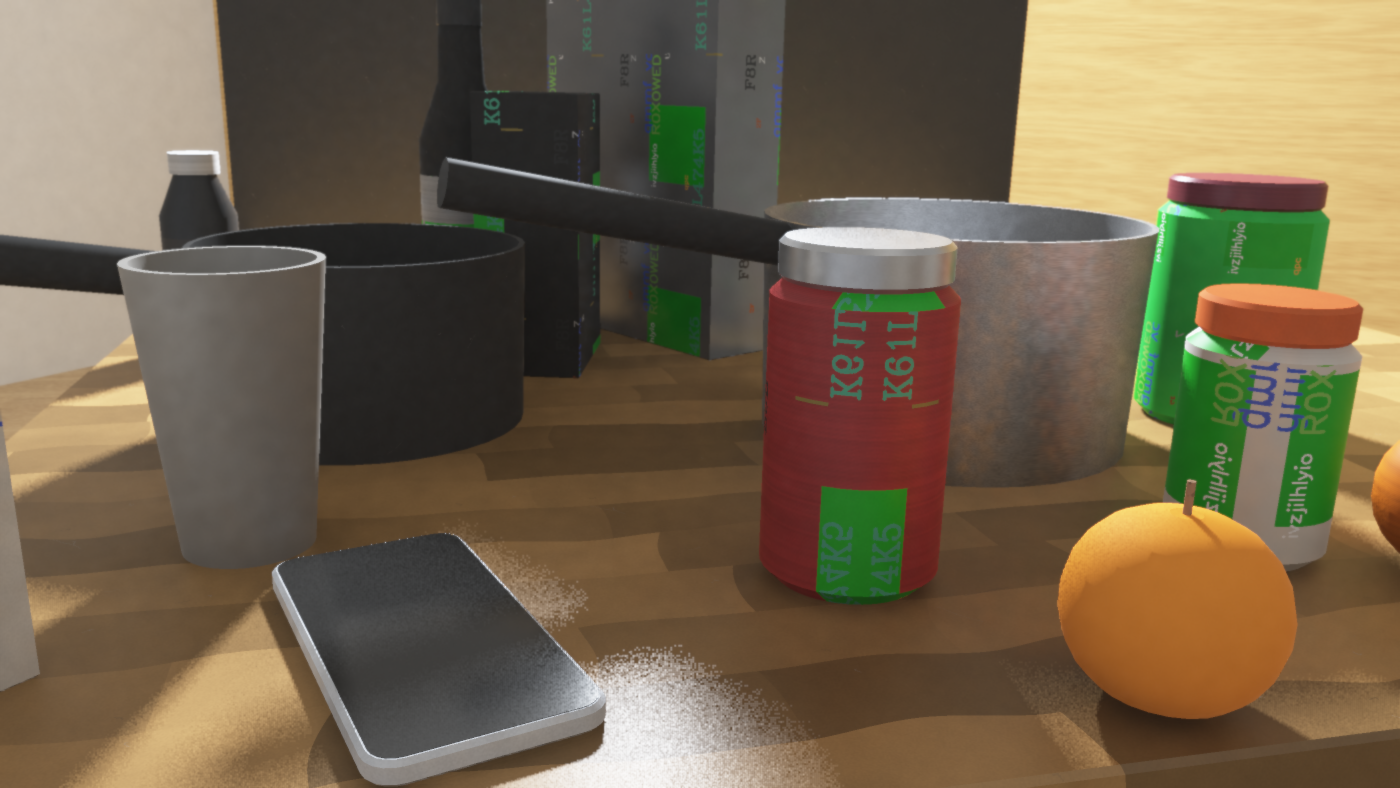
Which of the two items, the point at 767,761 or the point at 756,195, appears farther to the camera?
the point at 756,195

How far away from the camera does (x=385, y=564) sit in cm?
40.1

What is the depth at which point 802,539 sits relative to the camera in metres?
0.392

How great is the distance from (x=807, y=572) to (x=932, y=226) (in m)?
0.346

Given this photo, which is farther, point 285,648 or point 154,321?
point 154,321

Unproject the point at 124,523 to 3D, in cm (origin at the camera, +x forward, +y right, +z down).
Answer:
(45.4, -23.5, 5.3)

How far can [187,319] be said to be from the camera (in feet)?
1.245

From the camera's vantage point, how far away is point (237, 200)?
4.177 ft

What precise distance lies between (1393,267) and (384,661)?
2.758 meters

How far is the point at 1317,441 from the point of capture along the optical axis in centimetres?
41.3

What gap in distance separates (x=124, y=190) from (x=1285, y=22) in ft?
11.856

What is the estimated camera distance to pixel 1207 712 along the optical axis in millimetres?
312

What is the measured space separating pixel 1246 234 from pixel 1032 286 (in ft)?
0.546

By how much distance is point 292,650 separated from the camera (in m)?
0.356

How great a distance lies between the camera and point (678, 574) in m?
0.419

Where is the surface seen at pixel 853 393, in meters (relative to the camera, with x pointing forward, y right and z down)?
(0.371, 0.051, 0.000)

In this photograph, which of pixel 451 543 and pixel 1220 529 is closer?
pixel 1220 529
